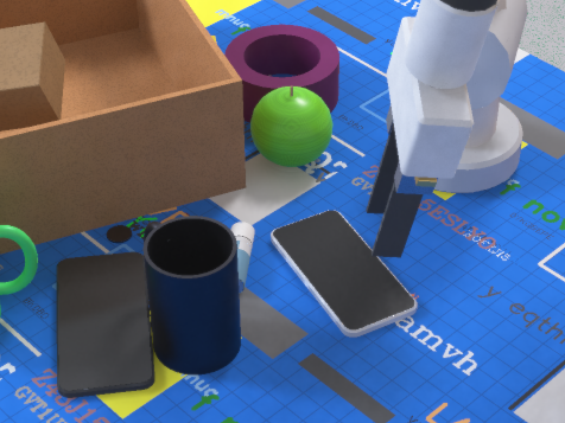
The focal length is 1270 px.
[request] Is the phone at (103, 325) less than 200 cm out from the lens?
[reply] yes
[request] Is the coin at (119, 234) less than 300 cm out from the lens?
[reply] yes
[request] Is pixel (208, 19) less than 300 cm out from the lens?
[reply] yes
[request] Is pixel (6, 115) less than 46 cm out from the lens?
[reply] no
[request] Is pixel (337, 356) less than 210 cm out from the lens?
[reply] yes
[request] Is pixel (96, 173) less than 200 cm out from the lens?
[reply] yes
